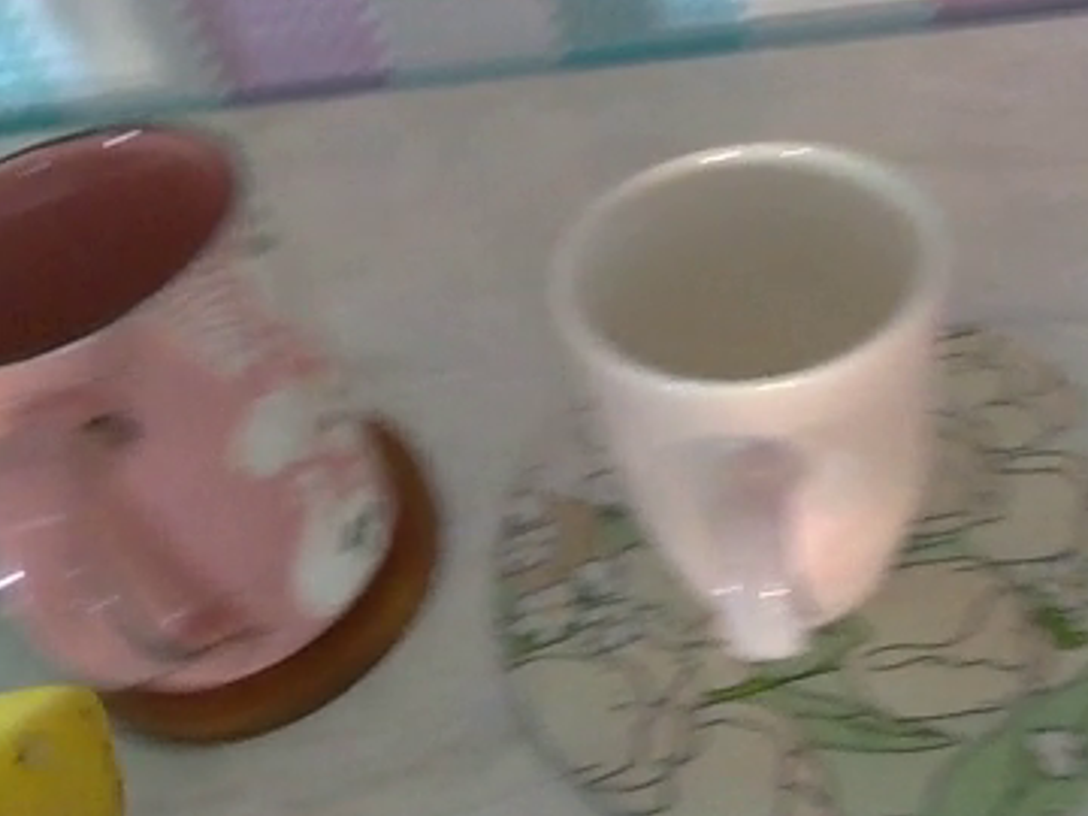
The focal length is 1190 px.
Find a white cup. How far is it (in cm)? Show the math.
Location: (744, 294)
Opposite edges: (701, 155), (877, 585)
Size in pixels = √((877 − 701)² + (585 − 155)²) = 465 px
Actual size ≈ 11.1 cm
Depth = focal length × actual size ÷ size in pixels = 1190 × 11.1 ÷ 465 = 28.4 cm
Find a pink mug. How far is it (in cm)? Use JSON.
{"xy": [161, 451], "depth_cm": 24.4}
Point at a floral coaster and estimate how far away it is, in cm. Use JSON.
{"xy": [947, 717], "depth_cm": 27.5}
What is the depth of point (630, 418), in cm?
24.0
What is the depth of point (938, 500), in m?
0.323
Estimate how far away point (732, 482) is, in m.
0.222
